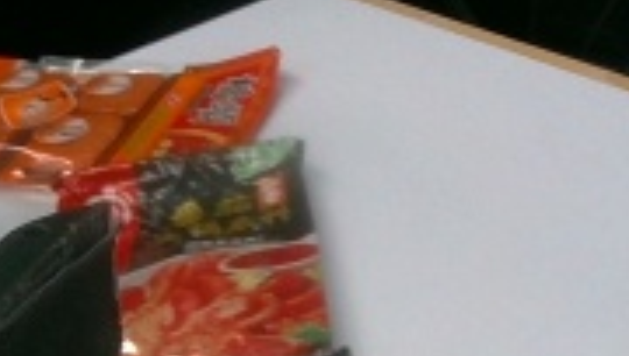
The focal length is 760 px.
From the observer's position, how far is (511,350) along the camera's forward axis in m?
0.343

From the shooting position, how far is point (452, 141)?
49.7cm

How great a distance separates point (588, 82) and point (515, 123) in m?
0.078

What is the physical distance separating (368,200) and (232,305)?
0.478ft

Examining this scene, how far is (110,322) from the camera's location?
9.1cm

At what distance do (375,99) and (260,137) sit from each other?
9.0 centimetres

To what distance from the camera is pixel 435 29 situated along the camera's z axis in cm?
64.4

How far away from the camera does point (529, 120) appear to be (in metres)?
0.507

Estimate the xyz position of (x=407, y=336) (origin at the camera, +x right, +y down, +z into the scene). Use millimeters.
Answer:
(44, 76, 359)

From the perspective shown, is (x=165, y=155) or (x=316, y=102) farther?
(x=316, y=102)

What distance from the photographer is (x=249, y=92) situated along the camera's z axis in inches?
22.49

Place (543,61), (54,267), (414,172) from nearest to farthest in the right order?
(54,267) → (414,172) → (543,61)

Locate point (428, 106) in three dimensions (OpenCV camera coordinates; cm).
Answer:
(8.0, -5.0, 53.8)

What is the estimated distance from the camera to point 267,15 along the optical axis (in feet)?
2.350

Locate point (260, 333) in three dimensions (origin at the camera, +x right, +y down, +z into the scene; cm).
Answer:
(-2.3, 6.6, 31.9)

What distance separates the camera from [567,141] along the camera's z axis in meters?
0.481

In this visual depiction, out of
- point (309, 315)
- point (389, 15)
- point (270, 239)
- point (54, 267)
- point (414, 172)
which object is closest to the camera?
point (54, 267)

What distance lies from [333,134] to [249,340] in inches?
9.21

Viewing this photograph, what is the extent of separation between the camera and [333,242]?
426 millimetres

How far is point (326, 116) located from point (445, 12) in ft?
4.174

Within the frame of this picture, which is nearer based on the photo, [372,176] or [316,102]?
[372,176]

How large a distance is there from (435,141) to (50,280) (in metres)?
0.437
